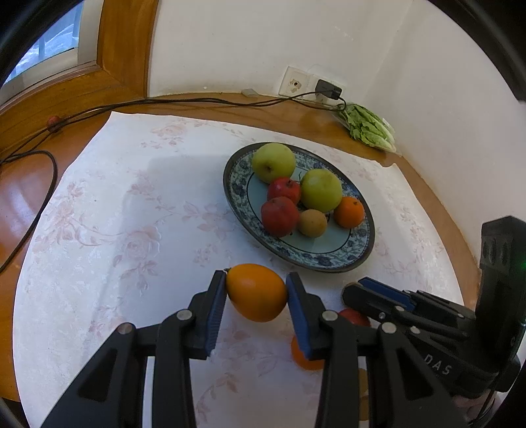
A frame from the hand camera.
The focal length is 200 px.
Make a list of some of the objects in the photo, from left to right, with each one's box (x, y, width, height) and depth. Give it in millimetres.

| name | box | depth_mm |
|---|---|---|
| blue patterned plate | [223, 143, 151, 129] | 186 |
| green apple | [251, 143, 45, 41] | 184 |
| red apple | [261, 196, 38, 41] | 155 |
| red apple | [267, 177, 34, 27] | 176 |
| white wall socket | [278, 66, 67, 39] | 437 |
| small brown fruit | [297, 209, 30, 29] | 171 |
| green apple | [301, 169, 42, 44] | 181 |
| black power adapter | [315, 79, 27, 21] | 447 |
| green lettuce | [338, 104, 58, 48] | 431 |

